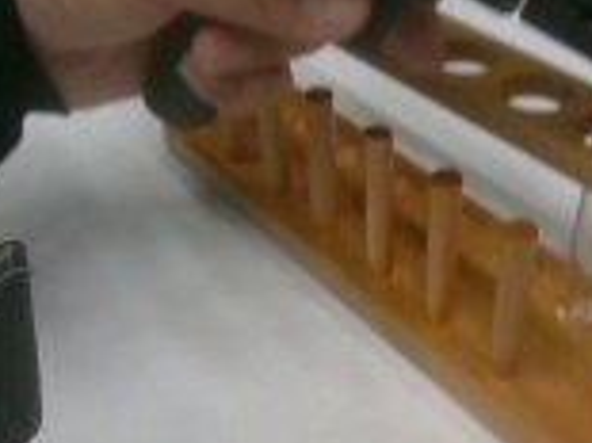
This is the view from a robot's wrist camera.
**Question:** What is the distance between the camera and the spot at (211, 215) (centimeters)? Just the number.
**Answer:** 35.1

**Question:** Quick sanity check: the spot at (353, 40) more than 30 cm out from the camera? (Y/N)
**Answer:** N

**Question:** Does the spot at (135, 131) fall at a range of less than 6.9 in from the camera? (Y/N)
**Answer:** N

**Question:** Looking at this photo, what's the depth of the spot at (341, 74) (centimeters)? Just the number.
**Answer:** 43.5

